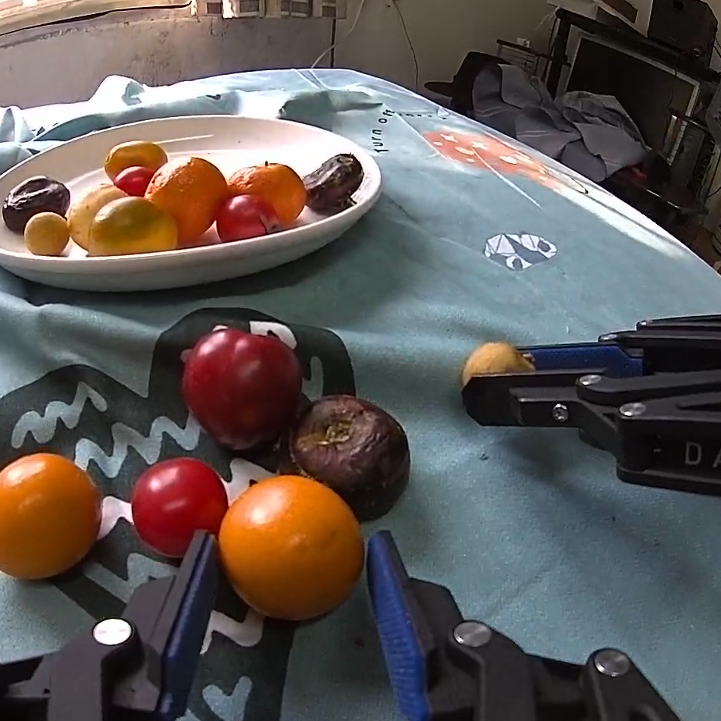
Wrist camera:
To tow the red plum over to the dark wrinkled fruit at pixel column 351, row 446, which way should the robot drag it, left or right?
Answer:
right
From the camera's spot, on which side of the dark wrinkled fruit at pixel column 351, row 446 should I tell someone to look for the red plum, left or right?
Answer:
left
Tapping the small red tomato at pixel column 179, row 507 on its left side as the camera sees it: will that move the small red tomato at pixel column 179, row 507 away from the orange at pixel column 291, row 546?
Answer:
no
If your eyes travel down the frame, which of the small red tomato at pixel column 179, row 507 or the red plum is the final one they meet?
Answer:
the small red tomato
